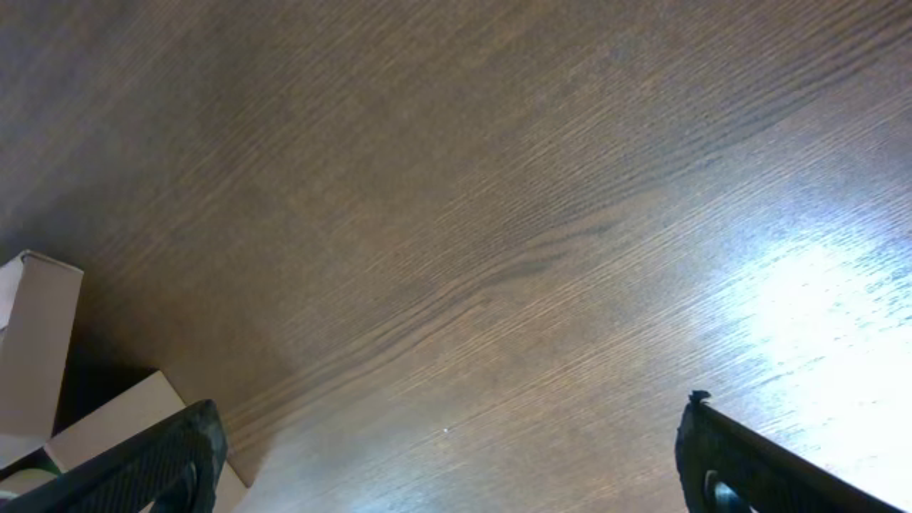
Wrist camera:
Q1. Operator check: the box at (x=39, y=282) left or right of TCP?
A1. Left

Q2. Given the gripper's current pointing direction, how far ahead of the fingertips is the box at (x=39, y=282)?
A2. 0.230 m

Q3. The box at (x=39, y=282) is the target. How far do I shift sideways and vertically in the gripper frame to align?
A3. Left by 0.312 m, then down by 0.091 m

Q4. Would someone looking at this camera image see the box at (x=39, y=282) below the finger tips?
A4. No

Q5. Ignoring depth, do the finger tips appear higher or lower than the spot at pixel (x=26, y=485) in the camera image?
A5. Higher

